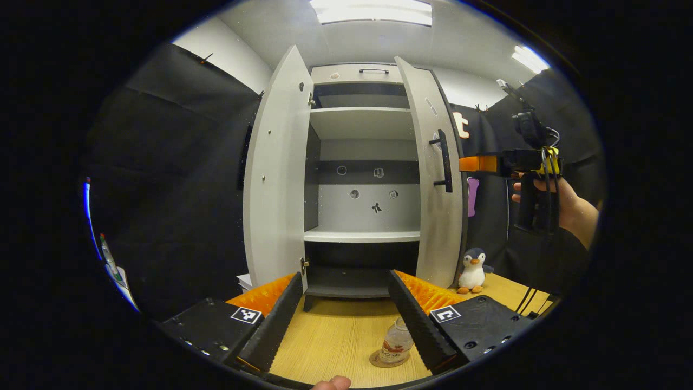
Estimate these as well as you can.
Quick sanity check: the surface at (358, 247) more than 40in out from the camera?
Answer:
No
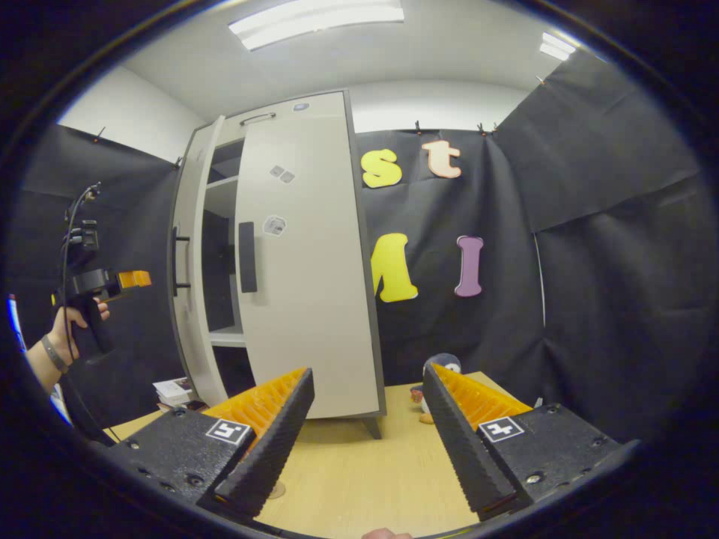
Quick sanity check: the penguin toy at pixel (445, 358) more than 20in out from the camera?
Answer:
Yes
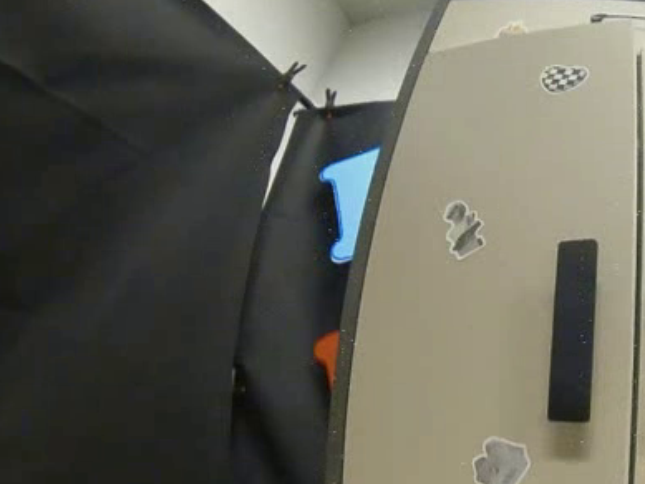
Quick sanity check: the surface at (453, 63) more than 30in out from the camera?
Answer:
No
